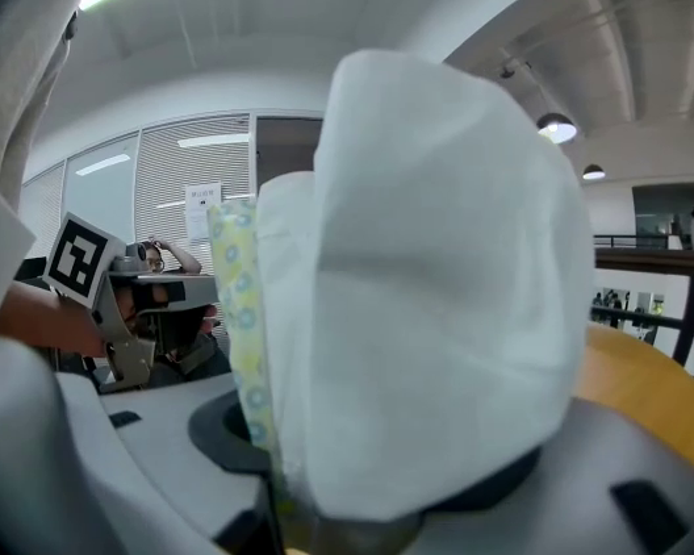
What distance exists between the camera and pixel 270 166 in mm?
1498

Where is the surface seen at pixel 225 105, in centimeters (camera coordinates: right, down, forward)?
(-102.7, -139.4, 117.4)

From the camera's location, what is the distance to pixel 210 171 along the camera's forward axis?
1258 mm

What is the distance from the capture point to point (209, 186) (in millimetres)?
1274

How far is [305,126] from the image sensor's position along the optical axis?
1.504 metres

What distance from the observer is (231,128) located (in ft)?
4.058

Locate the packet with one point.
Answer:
[438,276]

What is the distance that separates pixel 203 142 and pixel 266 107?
58.8cm

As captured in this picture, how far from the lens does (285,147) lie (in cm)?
150.8

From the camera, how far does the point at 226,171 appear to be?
1.295 meters

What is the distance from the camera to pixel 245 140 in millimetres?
1287

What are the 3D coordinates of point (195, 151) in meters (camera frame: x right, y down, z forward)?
(-1.212, -0.970, 1.191)
